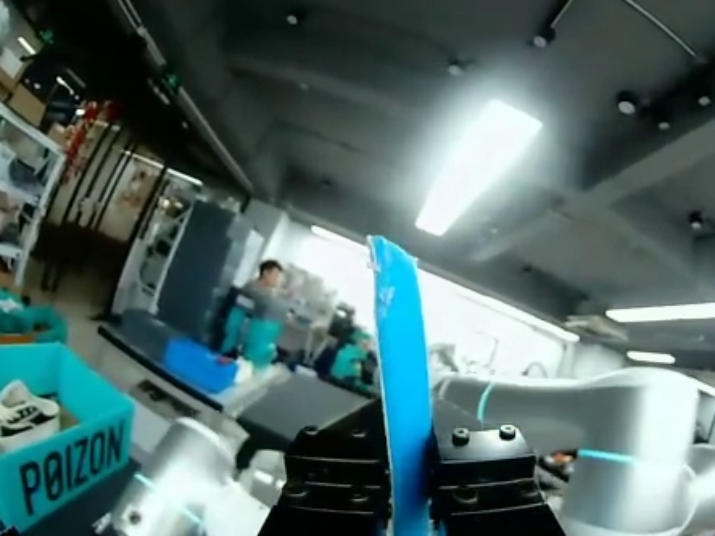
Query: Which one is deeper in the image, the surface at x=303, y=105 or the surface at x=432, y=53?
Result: The surface at x=303, y=105.
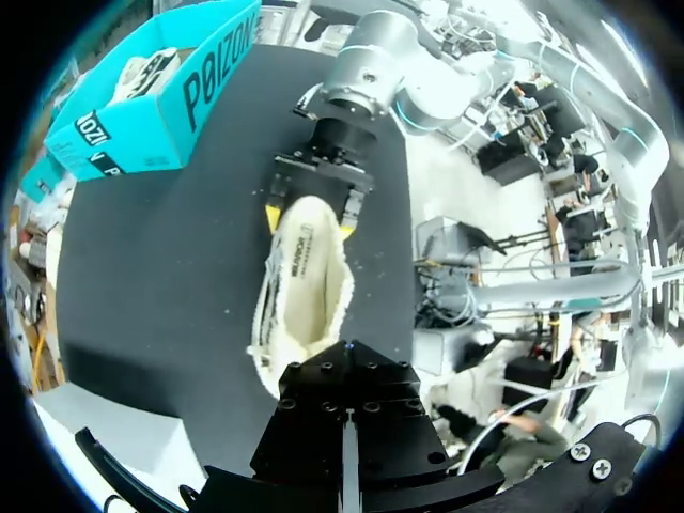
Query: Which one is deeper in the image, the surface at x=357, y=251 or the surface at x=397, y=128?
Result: The surface at x=397, y=128.
